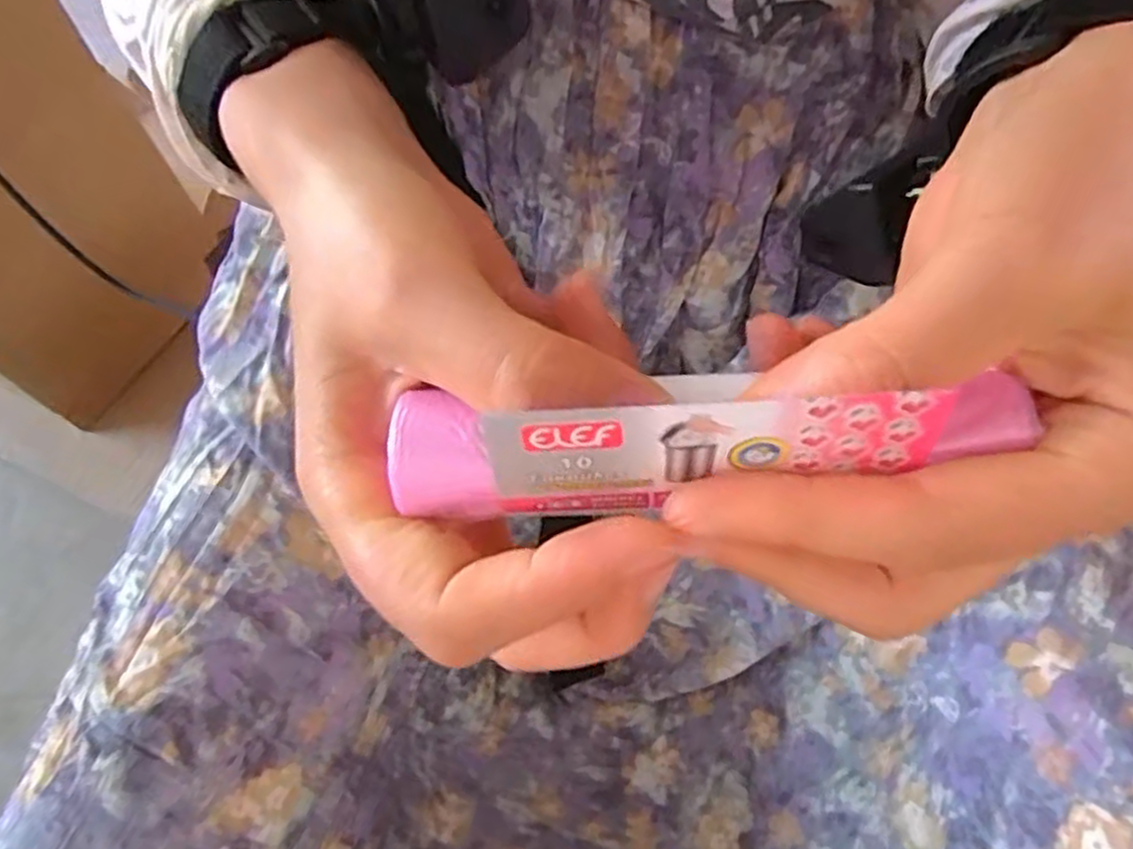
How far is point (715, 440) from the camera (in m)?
0.128
